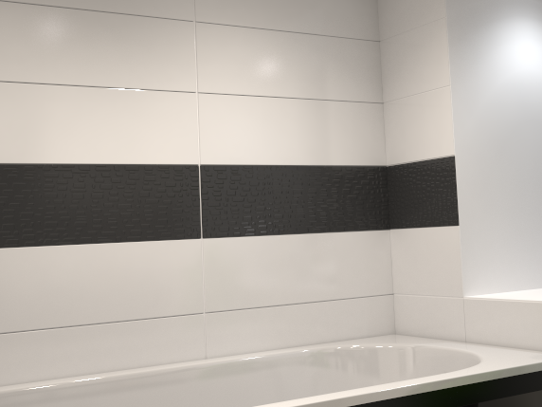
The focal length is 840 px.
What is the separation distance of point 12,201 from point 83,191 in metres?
0.24

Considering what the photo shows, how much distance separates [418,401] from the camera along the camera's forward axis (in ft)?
8.04

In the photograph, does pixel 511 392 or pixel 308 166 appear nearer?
pixel 511 392

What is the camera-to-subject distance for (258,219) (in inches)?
132

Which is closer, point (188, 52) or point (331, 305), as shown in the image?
point (188, 52)

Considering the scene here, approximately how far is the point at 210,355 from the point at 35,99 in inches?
44.6

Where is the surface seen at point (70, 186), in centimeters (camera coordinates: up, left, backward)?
(6, 70, -300)

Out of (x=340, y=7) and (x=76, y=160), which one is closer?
(x=76, y=160)

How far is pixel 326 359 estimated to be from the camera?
3341 millimetres

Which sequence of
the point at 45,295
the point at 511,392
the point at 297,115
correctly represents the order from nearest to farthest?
the point at 511,392 → the point at 45,295 → the point at 297,115

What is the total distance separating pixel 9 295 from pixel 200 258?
0.70 metres

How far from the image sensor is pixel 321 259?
11.4 ft

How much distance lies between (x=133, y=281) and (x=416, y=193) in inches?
48.0

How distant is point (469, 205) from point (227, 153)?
0.98 meters

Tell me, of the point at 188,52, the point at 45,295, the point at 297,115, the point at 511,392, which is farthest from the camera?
the point at 297,115

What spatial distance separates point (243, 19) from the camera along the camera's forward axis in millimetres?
3371

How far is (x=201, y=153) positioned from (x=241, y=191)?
0.22 m

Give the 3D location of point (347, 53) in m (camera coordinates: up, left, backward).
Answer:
(0.65, -0.33, -3.61)

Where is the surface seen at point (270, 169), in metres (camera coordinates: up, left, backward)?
(0.14, 0.00, -3.39)

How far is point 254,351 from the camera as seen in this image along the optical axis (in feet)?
10.9

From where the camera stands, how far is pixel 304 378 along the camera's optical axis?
130 inches

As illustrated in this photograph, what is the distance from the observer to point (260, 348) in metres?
3.33

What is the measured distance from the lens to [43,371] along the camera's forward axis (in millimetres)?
2927
